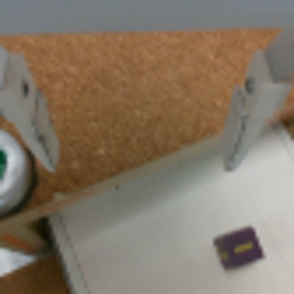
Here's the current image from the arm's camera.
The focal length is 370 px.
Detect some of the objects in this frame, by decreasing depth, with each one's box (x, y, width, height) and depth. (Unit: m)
- white cardboard box: [49, 126, 245, 168], 0.406 m
- purple box: [214, 228, 48, 42], 0.374 m
- silver can: [0, 130, 32, 87], 0.265 m

